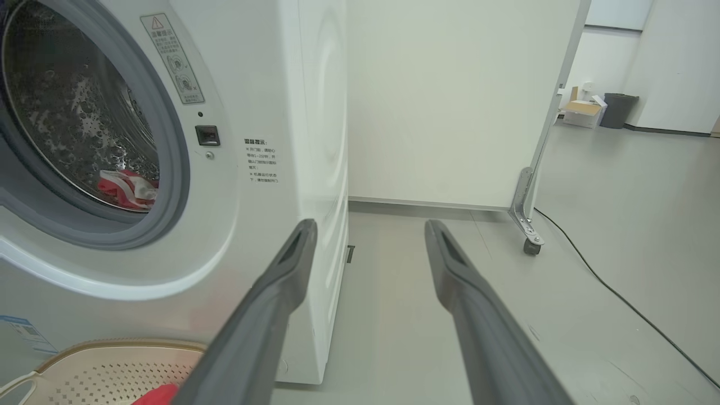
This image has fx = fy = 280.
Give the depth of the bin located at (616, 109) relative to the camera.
I'd say 2236 mm.
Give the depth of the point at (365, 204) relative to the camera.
I'd say 1038 mm.
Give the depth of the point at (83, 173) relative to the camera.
I'd say 430 mm.
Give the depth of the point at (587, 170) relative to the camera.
I'd say 1431 mm.
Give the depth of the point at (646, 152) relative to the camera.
I'd say 1723 mm.
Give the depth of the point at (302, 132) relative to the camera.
I'd say 269 mm.
